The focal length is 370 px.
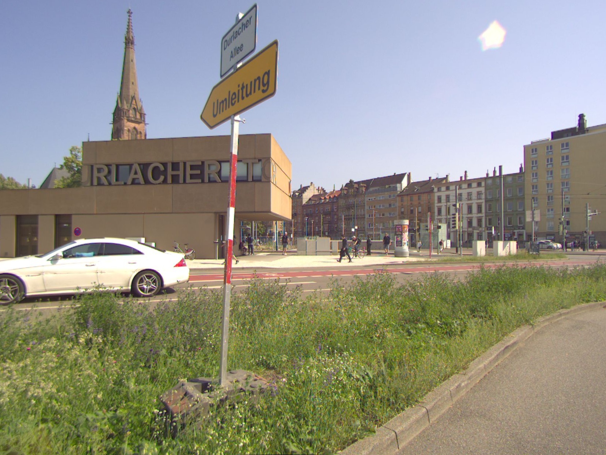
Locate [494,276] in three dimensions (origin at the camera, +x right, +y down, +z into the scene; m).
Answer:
(4.12, 1.02, 8.23)

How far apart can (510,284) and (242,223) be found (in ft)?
122

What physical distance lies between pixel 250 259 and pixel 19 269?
14.4m

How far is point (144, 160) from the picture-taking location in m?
23.9

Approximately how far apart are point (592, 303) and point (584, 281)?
88 cm

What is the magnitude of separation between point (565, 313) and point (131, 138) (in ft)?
79.5

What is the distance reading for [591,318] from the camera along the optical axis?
22.4 feet

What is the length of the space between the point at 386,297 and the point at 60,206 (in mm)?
24804

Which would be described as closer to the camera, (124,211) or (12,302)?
(12,302)

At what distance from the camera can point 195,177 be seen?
2341 cm

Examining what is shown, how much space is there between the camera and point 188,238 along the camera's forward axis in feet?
76.5

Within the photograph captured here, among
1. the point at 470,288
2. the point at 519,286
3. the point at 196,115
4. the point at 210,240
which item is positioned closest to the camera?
the point at 196,115

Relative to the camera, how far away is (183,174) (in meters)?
23.7

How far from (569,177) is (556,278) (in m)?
89.8

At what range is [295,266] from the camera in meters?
17.8

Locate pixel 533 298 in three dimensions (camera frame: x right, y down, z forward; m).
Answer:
(4.11, 1.23, 6.85)

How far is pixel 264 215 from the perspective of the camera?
28.6 metres

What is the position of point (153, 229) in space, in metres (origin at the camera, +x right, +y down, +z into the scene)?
(-9.64, 0.10, 23.57)

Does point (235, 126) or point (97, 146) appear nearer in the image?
point (235, 126)

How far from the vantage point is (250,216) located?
29740mm

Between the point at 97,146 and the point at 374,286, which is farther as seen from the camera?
the point at 97,146

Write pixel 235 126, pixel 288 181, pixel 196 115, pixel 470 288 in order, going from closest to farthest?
pixel 235 126 → pixel 196 115 → pixel 470 288 → pixel 288 181

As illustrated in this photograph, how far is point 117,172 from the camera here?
27444 mm
